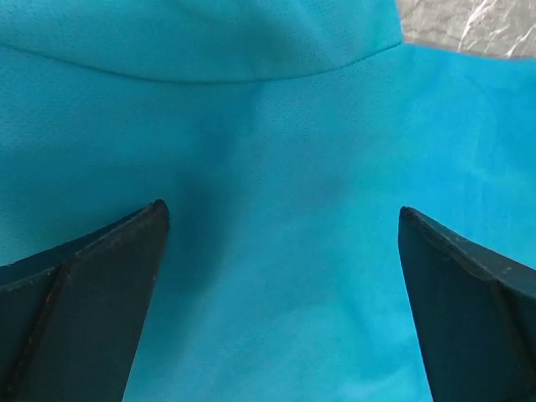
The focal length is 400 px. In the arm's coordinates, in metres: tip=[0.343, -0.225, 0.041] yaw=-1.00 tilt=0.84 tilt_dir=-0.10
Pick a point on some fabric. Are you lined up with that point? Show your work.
Fabric: at (110, 25)
Where the gripper would land if lowered vertically: (249, 195)
Error right in the image ≈ -0.049 m
Error up in the image ≈ 0.066 m
Image right, in the arm's axes = (cos(yaw), sin(yaw)) = (cos(-1.00), sin(-1.00)) = (0.540, -0.841)
Image up, in the arm's axes = (-sin(yaw), cos(yaw)) = (0.841, 0.540)
Move = error right × image right + error up × image up = -0.049 × (0.540, -0.841) + 0.066 × (0.841, 0.540) = (0.029, 0.077) m
Goal = tip + move = (0.343, -0.225) + (0.029, 0.077) = (0.372, -0.148) m
Distance to move = √(0.029² + 0.077²) = 0.082 m
Lined up (within 0.02 m)? 0.082 ≥ 0.02, so no
